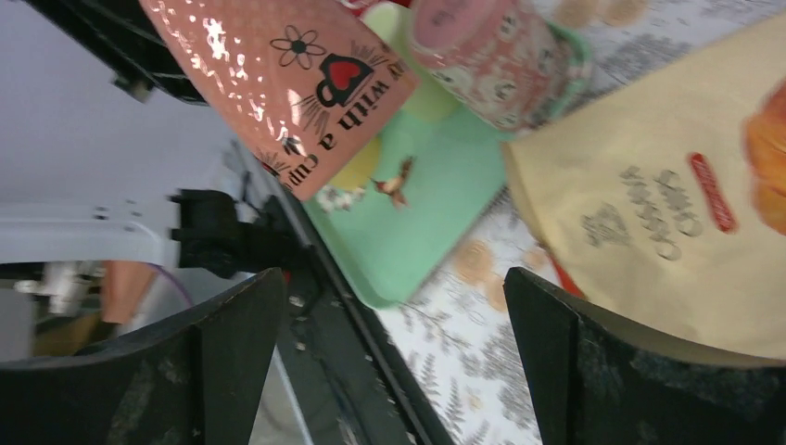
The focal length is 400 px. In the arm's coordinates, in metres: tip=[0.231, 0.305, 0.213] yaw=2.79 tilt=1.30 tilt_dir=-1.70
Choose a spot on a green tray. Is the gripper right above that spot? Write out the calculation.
Green tray: at (388, 243)
Going straight down, the gripper lands at: (568, 323)
Offset right in the picture ≈ -0.169 m
Offset up in the picture ≈ 0.096 m
Picture right, in the arm's axes = (cos(yaw), sin(yaw)) = (cos(2.79), sin(2.79)) = (-0.939, 0.344)
Picture up, in the arm's axes = (-sin(yaw), cos(yaw)) = (-0.344, -0.939)
Move = offset right × picture right + offset up × picture up = -0.169 × (-0.939, 0.344) + 0.096 × (-0.344, -0.939) = (0.126, -0.148) m
Goal = tip + move = (0.231, 0.305) + (0.126, -0.148) = (0.357, 0.157) m
Distance to move = √(0.126² + (-0.148)²) = 0.194 m
Lined up (within 0.02 m)? 0.194 ≥ 0.02, so no
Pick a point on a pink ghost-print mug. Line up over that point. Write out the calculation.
Pink ghost-print mug: at (484, 45)
Going straight down, the gripper lands at: (568, 323)
Offset right in the picture ≈ 0.009 m (as if seen from straight overhead; perspective puts the point's pixel left of the landing spot)
Offset up in the picture ≈ 0.167 m
Picture right, in the arm's axes = (cos(yaw), sin(yaw)) = (cos(2.79), sin(2.79)) = (-0.939, 0.344)
Picture up, in the arm's axes = (-sin(yaw), cos(yaw)) = (-0.344, -0.939)
Move = offset right × picture right + offset up × picture up = 0.009 × (-0.939, 0.344) + 0.167 × (-0.344, -0.939) = (-0.066, -0.154) m
Goal = tip + move = (0.231, 0.305) + (-0.066, -0.154) = (0.165, 0.151) m
Distance to move = √((-0.066)² + (-0.154)²) = 0.168 m
Lined up to begin with (within 0.02 m)? 0.168 ≥ 0.02, so no
